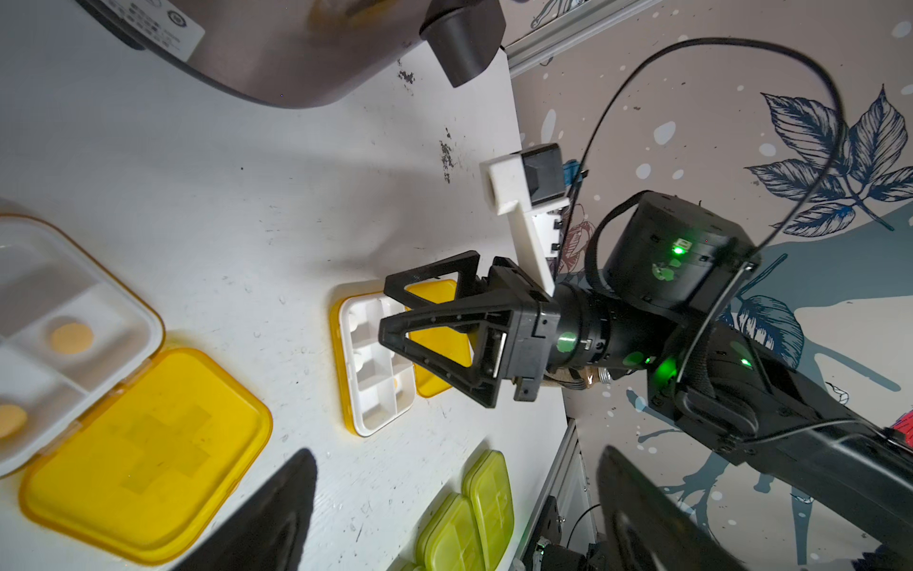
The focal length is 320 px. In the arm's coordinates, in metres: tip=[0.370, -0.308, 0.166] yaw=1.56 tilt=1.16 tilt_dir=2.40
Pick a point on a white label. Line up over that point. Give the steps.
White label: pixel (179, 40)
Going straight down, the gripper lands at: (227, 424)
Offset right in the picture ≈ -0.067 m
Offset up in the picture ≈ 0.149 m
Picture right, in the arm's axes = (cos(yaw), sin(yaw)) = (cos(1.56), sin(1.56)) = (0.011, 1.000)
Picture up, in the arm's axes = (-sin(yaw), cos(yaw)) = (-1.000, 0.011)
Move = offset right * picture right + offset up * picture up = -0.067 * (0.011, 1.000) + 0.149 * (-1.000, 0.011) = (-0.150, -0.065) m
Goal = tip + move = (0.370, -0.308) + (-0.150, -0.065) = (0.220, -0.373) m
Length of the move = sqrt((-0.150)^2 + (-0.065)^2) = 0.163 m
Lined up before the move (within 0.02 m)? 0.163 >= 0.02, so no
